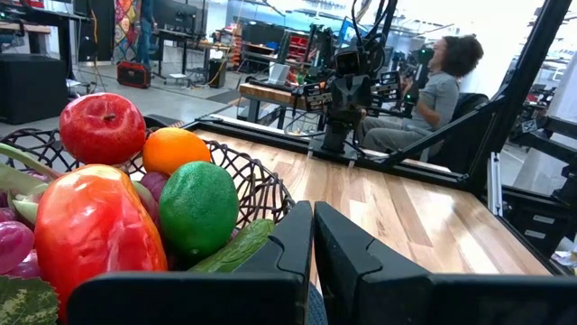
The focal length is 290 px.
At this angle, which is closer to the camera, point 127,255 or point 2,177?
point 127,255

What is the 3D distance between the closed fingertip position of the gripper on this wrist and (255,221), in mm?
158

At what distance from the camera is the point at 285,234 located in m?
0.08

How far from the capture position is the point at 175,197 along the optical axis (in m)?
0.24

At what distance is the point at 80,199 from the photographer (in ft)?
0.60

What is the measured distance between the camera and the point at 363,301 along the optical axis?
0.184 feet

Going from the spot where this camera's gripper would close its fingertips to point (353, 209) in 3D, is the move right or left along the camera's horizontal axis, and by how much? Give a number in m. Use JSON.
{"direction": "right", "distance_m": 0.107}

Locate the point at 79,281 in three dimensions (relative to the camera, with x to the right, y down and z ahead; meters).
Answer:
(-0.120, 0.066, 0.164)

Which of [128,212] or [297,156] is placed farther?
[297,156]

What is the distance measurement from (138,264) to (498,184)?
762 millimetres

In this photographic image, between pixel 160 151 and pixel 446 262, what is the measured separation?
1.407 ft

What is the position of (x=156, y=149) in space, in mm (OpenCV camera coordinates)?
(-153, -18, 333)

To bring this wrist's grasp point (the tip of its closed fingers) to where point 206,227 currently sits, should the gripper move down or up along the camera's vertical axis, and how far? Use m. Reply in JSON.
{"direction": "down", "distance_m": 0.031}

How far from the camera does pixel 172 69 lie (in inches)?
220.27

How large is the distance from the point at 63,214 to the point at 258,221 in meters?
0.14

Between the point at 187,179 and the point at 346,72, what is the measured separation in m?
0.49

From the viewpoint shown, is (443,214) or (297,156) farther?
(297,156)

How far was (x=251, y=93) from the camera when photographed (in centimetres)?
184.9

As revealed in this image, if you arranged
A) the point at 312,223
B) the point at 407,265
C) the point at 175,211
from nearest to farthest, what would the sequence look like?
the point at 407,265 < the point at 312,223 < the point at 175,211

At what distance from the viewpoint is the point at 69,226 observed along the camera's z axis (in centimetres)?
17.0

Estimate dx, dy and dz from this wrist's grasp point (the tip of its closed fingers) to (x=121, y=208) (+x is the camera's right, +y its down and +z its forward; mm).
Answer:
(-122, 10, 83)

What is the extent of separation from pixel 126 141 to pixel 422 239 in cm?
45.8

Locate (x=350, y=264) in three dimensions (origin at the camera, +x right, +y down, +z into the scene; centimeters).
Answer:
(1.3, 2.2, 6.3)

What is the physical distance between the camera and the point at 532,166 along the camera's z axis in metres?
2.82

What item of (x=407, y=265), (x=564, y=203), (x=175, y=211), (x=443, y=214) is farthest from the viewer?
(x=564, y=203)

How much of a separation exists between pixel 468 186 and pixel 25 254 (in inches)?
32.65

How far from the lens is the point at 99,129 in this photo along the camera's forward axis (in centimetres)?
29.6
